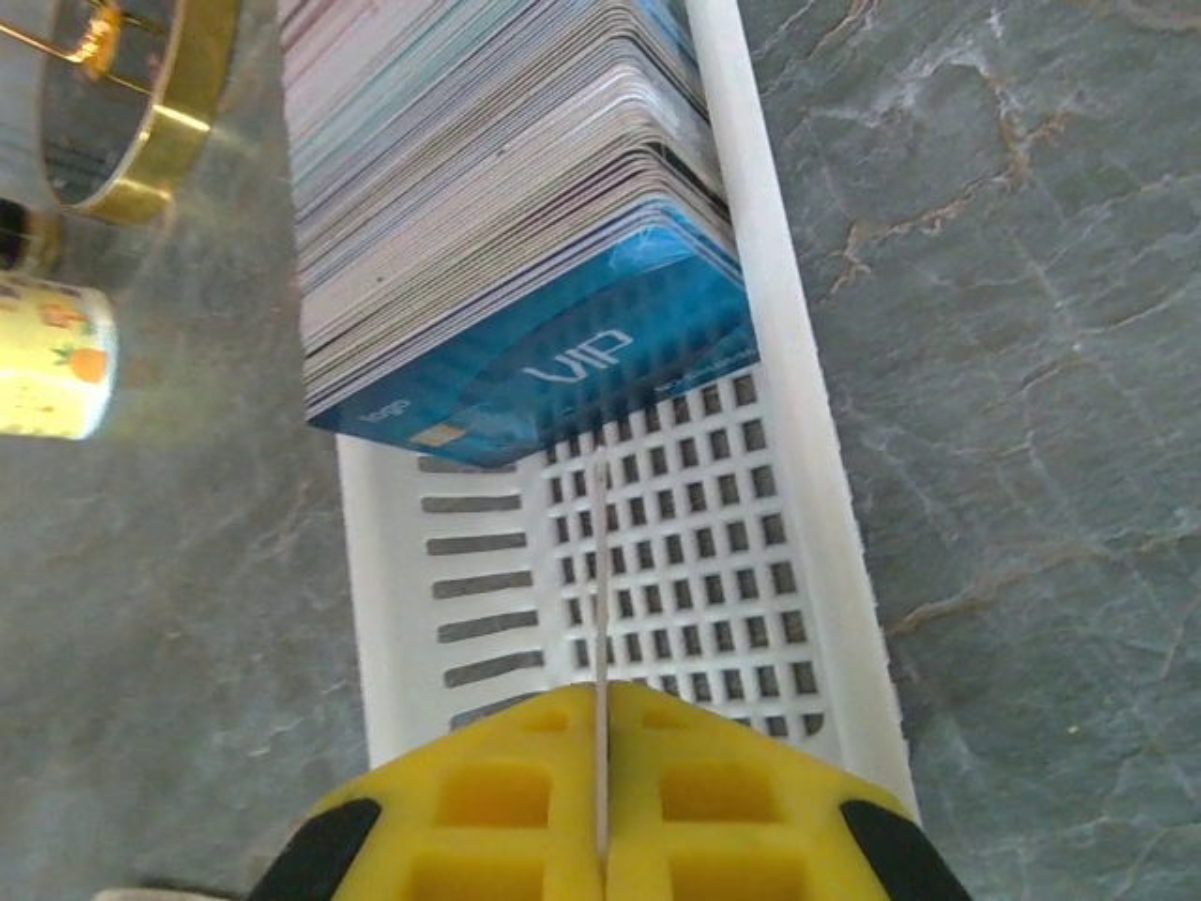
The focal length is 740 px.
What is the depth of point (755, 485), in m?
0.149
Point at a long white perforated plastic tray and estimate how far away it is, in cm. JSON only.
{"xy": [744, 609], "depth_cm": 14.6}
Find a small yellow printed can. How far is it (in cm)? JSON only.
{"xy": [57, 327], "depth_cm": 31.8}
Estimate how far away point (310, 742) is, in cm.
22.8
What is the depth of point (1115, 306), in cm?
11.7
